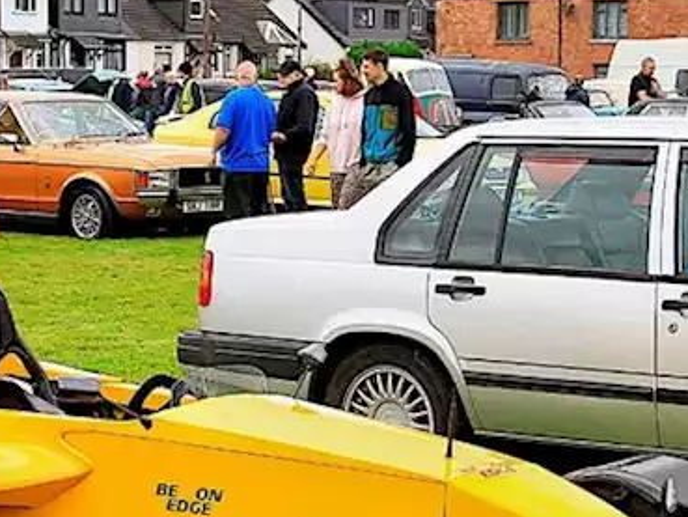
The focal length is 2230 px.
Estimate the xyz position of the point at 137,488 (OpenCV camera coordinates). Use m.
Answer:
(-0.57, 0.63, 6.18)

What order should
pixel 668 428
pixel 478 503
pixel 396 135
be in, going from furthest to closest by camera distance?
pixel 396 135 → pixel 668 428 → pixel 478 503

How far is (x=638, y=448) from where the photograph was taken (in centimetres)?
884

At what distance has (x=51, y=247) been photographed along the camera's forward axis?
2167cm

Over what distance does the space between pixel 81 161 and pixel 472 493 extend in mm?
17546

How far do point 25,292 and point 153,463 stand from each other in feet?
38.5

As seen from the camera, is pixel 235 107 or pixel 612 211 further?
pixel 235 107

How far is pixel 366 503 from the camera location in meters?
5.80

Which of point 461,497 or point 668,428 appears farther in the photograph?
point 668,428

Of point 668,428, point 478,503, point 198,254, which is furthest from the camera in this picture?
point 198,254

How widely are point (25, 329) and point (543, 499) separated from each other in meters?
9.79

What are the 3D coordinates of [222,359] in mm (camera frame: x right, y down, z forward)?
(-531, 441, 9805)

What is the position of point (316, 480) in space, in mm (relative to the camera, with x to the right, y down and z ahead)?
(-73, 583, 5888)

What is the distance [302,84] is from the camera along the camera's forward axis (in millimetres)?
20886

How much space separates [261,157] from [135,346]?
6627 millimetres

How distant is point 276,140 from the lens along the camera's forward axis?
20851 mm

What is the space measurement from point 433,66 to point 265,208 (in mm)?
15372

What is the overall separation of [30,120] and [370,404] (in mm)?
14665

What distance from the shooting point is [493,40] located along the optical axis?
250 ft

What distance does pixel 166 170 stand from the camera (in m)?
22.5

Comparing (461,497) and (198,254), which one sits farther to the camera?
(198,254)

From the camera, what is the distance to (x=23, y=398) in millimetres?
6918

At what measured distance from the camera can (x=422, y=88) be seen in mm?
33012
